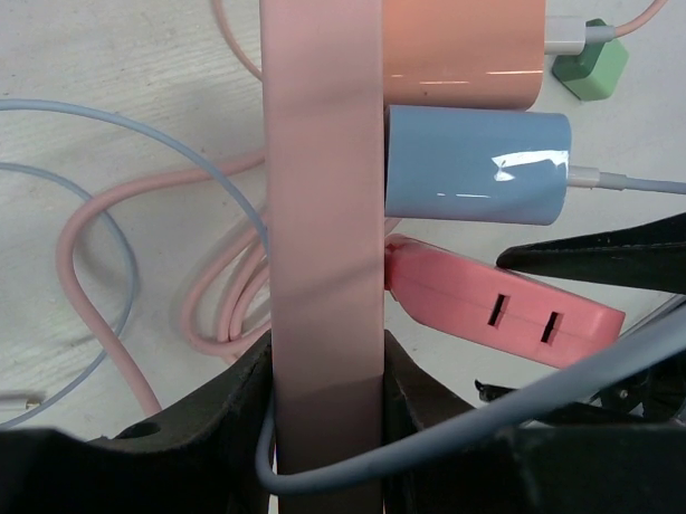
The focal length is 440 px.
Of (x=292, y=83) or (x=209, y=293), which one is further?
(x=209, y=293)

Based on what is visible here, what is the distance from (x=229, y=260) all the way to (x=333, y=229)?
0.169 meters

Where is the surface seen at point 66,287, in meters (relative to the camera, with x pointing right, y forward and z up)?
(-0.143, 0.226, -0.016)

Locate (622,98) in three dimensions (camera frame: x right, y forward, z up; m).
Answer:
(0.240, 0.364, 0.136)

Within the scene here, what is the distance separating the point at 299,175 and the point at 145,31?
179 mm

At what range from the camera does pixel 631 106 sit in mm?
371

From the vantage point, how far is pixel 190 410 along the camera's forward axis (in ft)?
0.266

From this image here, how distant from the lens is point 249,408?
0.278 ft

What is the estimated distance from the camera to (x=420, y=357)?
0.330 metres

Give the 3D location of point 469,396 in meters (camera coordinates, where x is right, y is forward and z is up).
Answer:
(0.106, 0.358, -0.116)

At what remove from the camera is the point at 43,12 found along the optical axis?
202 mm

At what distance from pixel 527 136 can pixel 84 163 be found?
211mm

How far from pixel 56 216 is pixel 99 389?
0.318 ft

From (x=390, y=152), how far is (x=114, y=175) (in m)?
0.183

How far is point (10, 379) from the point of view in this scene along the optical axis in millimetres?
225

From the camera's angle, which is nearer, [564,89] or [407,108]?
[407,108]

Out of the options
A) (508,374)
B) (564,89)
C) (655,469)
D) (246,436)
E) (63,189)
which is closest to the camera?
(655,469)

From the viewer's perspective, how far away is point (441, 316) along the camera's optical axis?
0.305 ft

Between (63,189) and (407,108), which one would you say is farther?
(63,189)

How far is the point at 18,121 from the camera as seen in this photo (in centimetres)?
20.6

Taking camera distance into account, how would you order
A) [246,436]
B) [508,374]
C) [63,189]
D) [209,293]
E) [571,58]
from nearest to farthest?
1. [246,436]
2. [63,189]
3. [209,293]
4. [571,58]
5. [508,374]

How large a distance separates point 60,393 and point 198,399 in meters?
0.192

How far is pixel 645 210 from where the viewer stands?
40.6 centimetres
